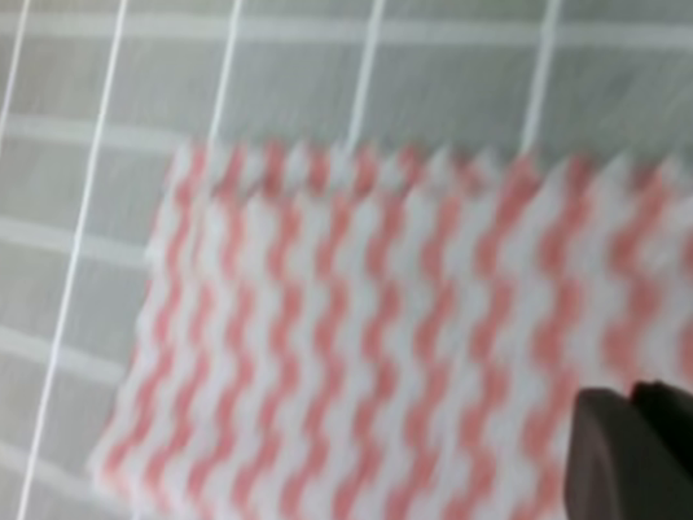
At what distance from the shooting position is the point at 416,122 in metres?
0.21

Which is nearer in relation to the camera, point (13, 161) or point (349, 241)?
point (349, 241)

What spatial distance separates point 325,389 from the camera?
20.6 centimetres

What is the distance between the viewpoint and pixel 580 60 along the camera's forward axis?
191 mm

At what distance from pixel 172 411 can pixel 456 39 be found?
0.13 m

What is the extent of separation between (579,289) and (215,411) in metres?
0.11

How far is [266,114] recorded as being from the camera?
0.23 meters

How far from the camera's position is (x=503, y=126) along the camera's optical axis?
0.20 m

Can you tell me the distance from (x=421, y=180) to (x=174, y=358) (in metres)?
0.09

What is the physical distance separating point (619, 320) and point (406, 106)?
0.253 feet

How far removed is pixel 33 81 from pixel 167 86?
0.06 metres

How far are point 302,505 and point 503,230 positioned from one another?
0.09 metres

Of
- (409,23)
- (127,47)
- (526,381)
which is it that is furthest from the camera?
(127,47)

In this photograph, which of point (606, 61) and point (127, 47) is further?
point (127, 47)

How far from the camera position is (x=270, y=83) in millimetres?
231

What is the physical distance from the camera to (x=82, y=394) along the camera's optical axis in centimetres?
25.0

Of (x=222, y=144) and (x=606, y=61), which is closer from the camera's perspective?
(x=606, y=61)

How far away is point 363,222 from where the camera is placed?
0.21 m

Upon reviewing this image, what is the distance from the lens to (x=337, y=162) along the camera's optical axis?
0.22 m

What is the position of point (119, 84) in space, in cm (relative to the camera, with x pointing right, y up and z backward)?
(-7.4, 5.7, -25.8)

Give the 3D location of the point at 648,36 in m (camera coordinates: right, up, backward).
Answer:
(0.069, 0.051, -0.185)

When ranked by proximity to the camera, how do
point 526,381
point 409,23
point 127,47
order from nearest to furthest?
1. point 526,381
2. point 409,23
3. point 127,47

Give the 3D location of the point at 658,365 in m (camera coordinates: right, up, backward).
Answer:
(0.067, -0.023, -0.174)
